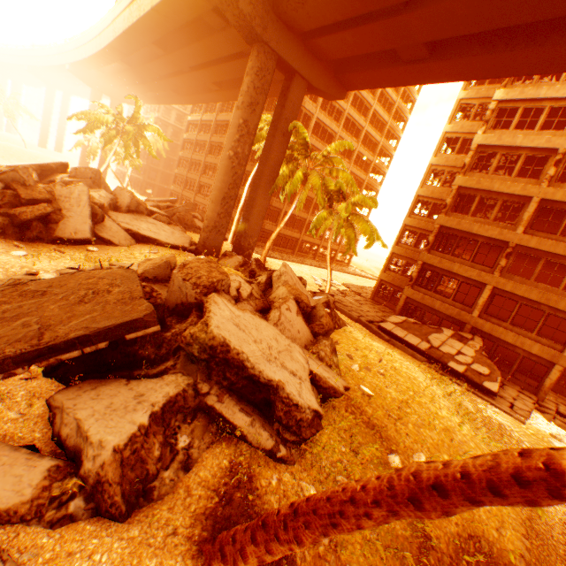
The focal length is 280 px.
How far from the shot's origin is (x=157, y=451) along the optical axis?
4.18m

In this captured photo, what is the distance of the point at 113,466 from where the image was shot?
3.64 metres

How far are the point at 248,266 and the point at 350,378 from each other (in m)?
10.6

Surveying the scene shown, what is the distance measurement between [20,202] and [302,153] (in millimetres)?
16403

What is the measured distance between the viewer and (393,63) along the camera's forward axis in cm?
1734

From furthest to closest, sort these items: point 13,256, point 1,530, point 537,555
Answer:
point 13,256 → point 537,555 → point 1,530

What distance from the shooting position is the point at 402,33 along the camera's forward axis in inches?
566

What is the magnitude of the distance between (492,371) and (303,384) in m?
16.0

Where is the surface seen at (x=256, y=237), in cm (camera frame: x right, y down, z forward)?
(-204, -356, 2209)

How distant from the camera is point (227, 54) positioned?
22891mm

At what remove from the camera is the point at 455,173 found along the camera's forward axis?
28.4 metres

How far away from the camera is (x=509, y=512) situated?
802 cm

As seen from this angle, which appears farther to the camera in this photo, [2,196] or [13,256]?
[2,196]

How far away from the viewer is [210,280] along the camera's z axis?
758cm

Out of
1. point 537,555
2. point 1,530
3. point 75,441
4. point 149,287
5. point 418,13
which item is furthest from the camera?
point 418,13

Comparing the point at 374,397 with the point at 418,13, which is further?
the point at 418,13

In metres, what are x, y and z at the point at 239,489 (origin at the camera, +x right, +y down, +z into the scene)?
(-0.68, 3.21, 4.39)

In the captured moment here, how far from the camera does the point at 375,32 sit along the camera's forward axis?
49.1 feet

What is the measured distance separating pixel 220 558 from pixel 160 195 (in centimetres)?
7145

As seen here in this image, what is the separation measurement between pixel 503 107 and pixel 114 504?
28.0 metres

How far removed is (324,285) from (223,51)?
21743 mm

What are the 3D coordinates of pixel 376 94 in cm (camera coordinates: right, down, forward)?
(1334, -2700, 4047)

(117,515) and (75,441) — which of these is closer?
(117,515)
